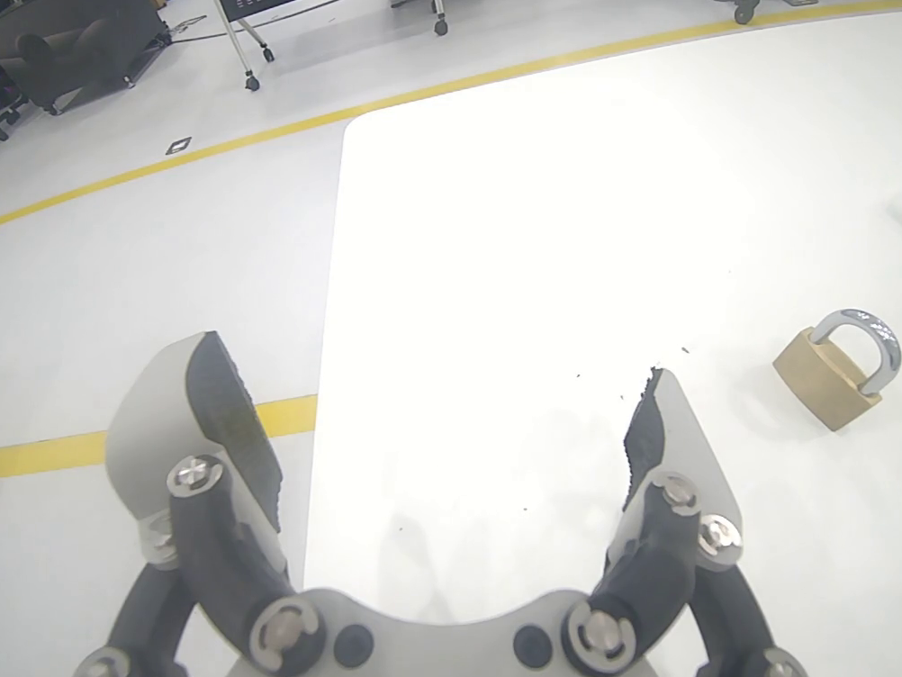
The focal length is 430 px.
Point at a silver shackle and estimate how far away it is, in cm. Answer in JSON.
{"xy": [885, 339], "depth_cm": 16.3}
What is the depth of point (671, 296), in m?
0.261
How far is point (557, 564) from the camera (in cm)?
19.8
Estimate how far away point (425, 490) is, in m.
0.227
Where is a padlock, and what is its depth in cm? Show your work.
Location: (821, 375)
Edges: (811, 328), (879, 400)
Span in pixels = sqrt((879 - 811)^2 + (400 - 328)^2) = 99 px
Actual span: about 4.1 cm
Distance = focal length * actual span / span in pixels = 430 * 4.1 / 99 = 17.8 cm
